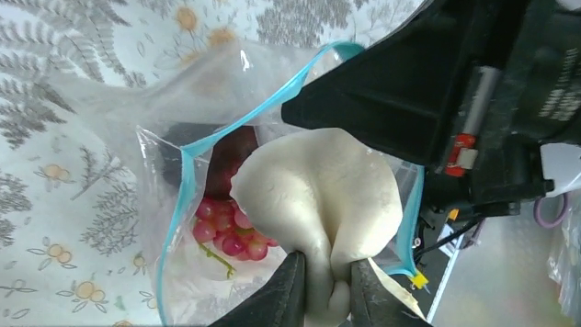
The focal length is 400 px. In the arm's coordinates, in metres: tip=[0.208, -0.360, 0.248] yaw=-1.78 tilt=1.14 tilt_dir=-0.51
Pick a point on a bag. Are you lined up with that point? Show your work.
Bag: at (183, 129)
Spot straight below the gripper: (327, 263)
Error right in the image ≈ -0.012 m
Error up in the image ≈ 0.128 m
Image right, in the arm's axes = (cos(yaw), sin(yaw)) = (cos(-1.78), sin(-1.78)) = (-0.208, -0.978)
Image up, in the arm's axes = (-sin(yaw), cos(yaw)) = (0.978, -0.208)
Move = error right · image right + error up · image up = -0.012 · (-0.208, -0.978) + 0.128 · (0.978, -0.208) = (0.128, -0.015) m
Target = tip + move = (0.208, -0.360) + (0.128, -0.015) = (0.336, -0.375) m
Length of the move = √(0.128² + (-0.015)²) = 0.129 m
Lined up (within 0.02 m)? 0.129 ≥ 0.02, so no
